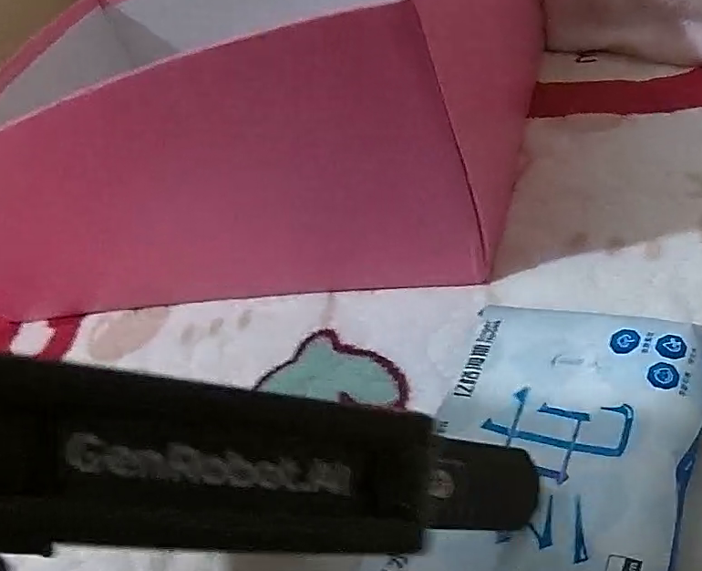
Checking pixel 53,277 against pixel 587,334, the farther from the camera turns out to be pixel 53,277.
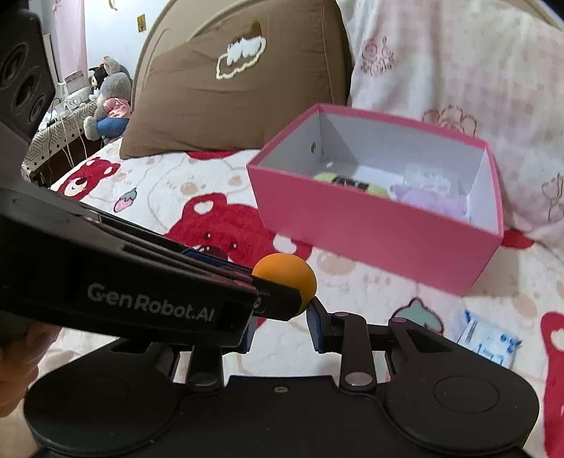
Checking pixel 67,170 against pixel 276,251, the farther from the camera turns out to be pixel 67,170.
